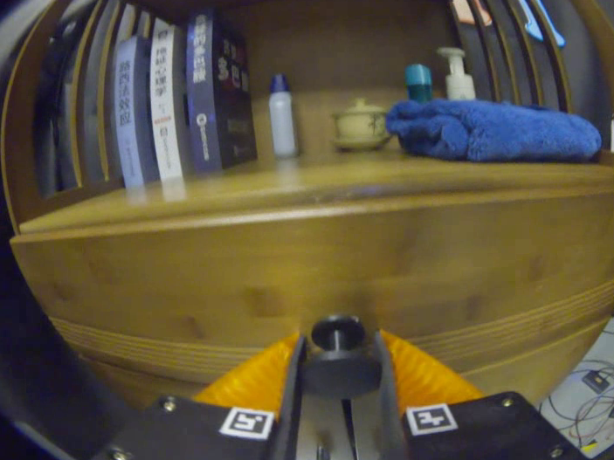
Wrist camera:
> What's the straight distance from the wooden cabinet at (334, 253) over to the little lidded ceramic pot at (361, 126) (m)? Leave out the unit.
0.28
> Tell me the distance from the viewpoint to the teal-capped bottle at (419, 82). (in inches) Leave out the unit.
13
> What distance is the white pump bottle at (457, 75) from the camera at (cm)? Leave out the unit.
33
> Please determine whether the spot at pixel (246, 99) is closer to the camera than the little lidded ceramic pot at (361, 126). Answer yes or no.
No.
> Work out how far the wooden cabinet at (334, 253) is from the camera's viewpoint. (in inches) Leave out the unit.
5
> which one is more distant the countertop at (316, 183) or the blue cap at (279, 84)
blue cap
